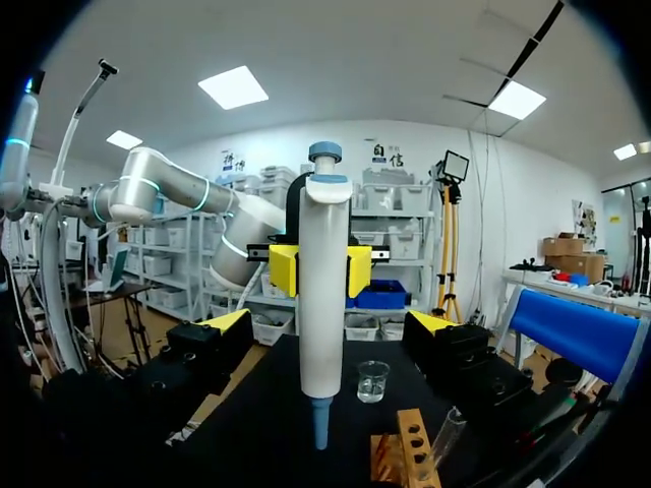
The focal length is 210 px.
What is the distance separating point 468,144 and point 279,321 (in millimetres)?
3128

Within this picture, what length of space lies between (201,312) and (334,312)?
101.30 inches

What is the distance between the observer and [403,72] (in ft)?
4.756

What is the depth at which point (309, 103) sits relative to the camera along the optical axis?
2.071 meters

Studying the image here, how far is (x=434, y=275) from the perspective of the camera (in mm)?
1676

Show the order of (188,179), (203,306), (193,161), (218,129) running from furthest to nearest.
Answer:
1. (193,161)
2. (218,129)
3. (203,306)
4. (188,179)

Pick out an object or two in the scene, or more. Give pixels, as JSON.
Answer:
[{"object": "beaker", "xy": [373, 381]}]

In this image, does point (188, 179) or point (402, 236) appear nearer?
point (188, 179)

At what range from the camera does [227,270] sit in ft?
1.117

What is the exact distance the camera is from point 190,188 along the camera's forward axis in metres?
0.491

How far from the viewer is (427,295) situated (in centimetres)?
199.4

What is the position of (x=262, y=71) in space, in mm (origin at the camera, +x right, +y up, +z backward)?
(-628, 1559, -1490)

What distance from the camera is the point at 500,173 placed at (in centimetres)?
211.3

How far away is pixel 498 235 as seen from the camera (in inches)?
82.61

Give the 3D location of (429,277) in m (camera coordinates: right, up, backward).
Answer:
(1.049, -0.409, -2.063)

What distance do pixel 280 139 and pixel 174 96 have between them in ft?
4.966

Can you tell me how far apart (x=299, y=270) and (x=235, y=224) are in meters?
0.296

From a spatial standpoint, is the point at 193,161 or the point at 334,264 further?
the point at 193,161
